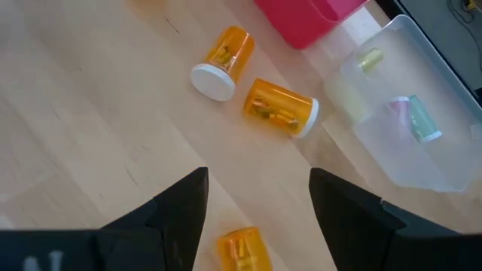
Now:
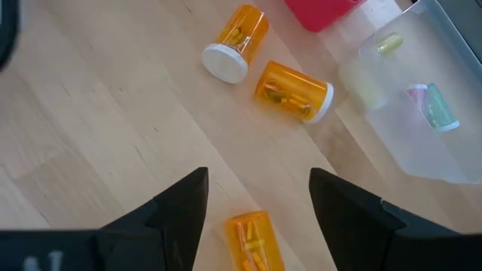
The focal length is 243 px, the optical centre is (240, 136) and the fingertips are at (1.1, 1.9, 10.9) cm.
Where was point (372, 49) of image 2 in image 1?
[354, 64]
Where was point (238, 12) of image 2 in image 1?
[224, 33]
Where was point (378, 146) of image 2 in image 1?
[366, 158]
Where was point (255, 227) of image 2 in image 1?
[247, 244]
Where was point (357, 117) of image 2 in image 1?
[344, 131]
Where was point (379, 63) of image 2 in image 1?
[362, 78]
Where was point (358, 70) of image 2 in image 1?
[342, 85]
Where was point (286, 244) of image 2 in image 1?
[280, 260]
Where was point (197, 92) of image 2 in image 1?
[186, 111]
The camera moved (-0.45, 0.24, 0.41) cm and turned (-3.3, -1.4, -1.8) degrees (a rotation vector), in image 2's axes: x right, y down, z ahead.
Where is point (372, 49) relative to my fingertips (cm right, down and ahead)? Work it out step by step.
In image 1: (354, 64)
Lens distortion: small
Without the rotation = (354, 64) rotated by (3.3, 1.4, 1.8) degrees = (366, 51)
Shift in x = 366 - 372 = -6 px, too small to triangulate
Estimated depth ≈ 25.0 cm
Right of the camera ≈ 13.8 cm
Down from the camera ≈ -9.1 cm
Offset = (right, down, depth) - fingertips = (13.8, -9.1, 25.0) - (1.1, 1.9, 10.9) = (12.7, -11.0, 14.1) cm
Is that point where the fingertips would close? no
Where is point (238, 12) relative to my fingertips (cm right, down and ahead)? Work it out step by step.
In image 1: (224, 33)
Lens distortion: small
Without the rotation = (224, 33) rotated by (3.3, 1.4, 1.8) degrees = (233, 16)
Shift in x = 233 - 238 = -5 px, too small to triangulate
Estimated depth ≈ 24.0 cm
Right of the camera ≈ -0.2 cm
Down from the camera ≈ -12.4 cm
Offset = (right, down, depth) - fingertips = (-0.2, -12.4, 24.0) - (1.1, 1.9, 10.9) = (-1.3, -14.3, 13.1) cm
Is that point where the fingertips would close? no
